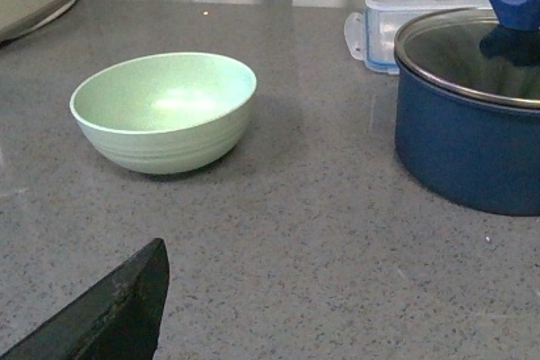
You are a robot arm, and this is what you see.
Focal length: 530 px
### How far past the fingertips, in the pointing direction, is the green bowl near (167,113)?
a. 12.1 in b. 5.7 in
a

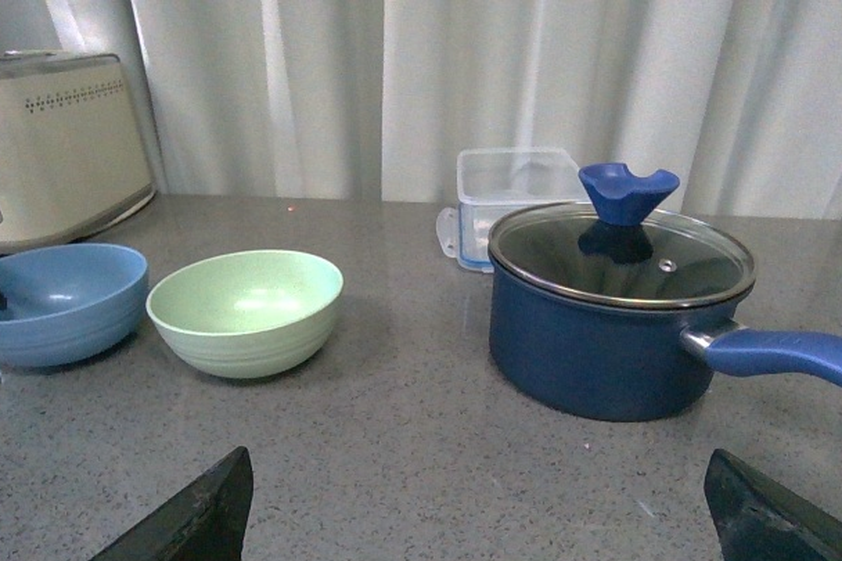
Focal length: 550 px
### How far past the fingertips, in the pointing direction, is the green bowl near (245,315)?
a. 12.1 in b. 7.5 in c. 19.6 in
a

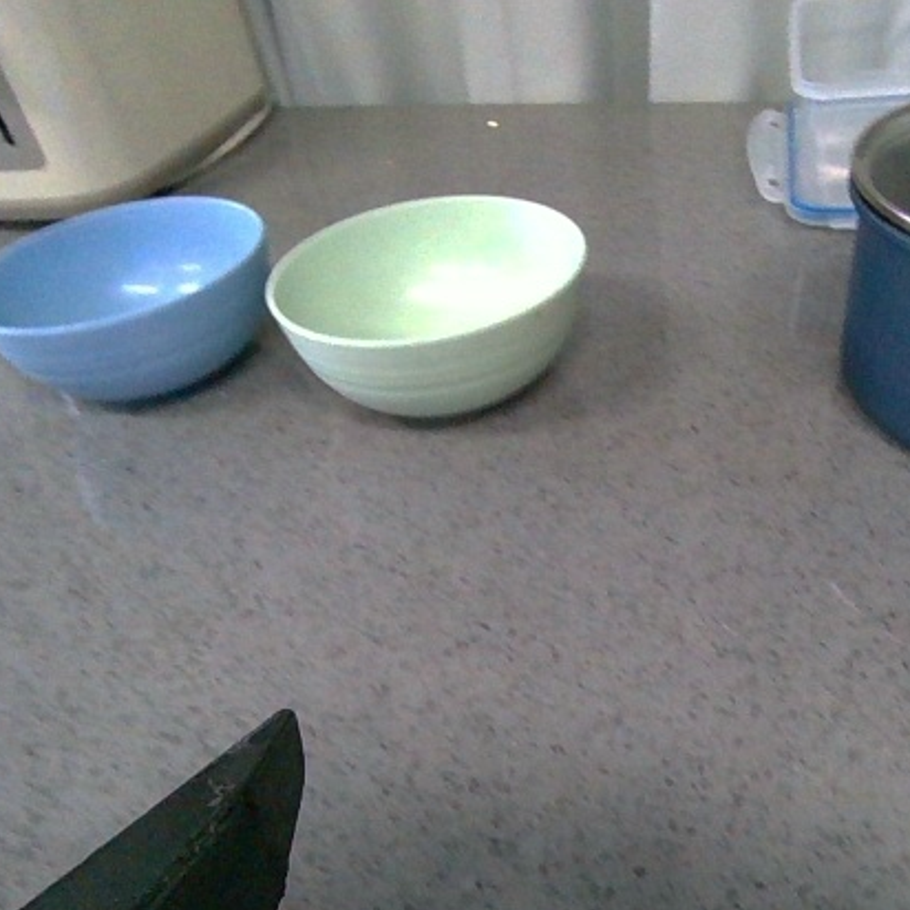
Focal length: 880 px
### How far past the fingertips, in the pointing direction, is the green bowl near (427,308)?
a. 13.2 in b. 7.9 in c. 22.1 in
a

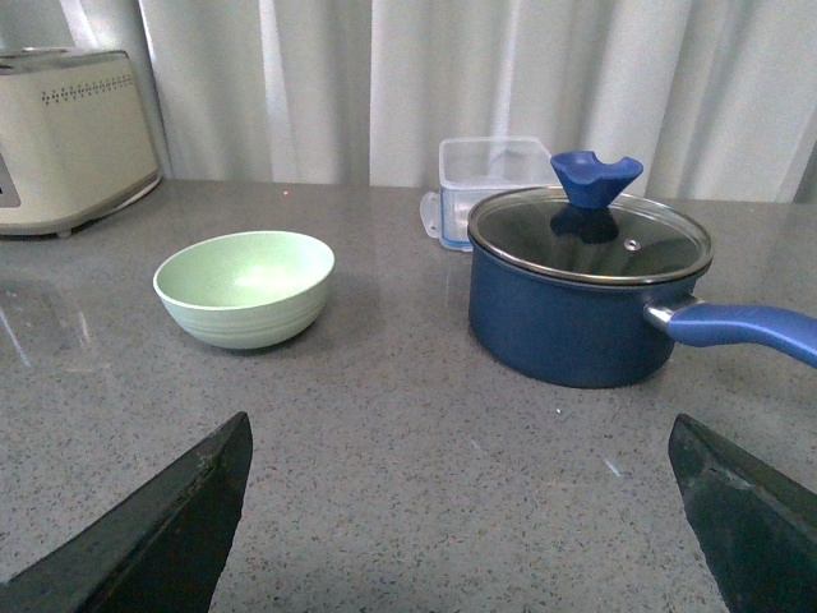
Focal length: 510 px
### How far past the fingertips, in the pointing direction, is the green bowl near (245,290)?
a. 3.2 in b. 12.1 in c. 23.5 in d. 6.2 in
b

